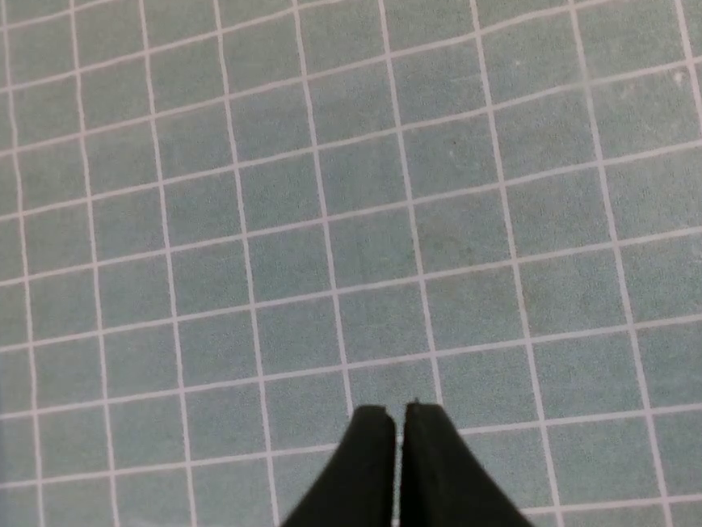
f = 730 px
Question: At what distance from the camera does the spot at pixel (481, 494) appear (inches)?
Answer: 3 in

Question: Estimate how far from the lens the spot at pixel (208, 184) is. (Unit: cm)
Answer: 41 cm

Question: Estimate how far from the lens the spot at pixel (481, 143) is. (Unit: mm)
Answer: 366 mm

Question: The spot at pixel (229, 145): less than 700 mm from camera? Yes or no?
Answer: yes

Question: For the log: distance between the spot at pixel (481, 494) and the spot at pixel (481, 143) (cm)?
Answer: 30 cm

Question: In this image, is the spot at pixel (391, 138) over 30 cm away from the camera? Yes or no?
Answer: yes

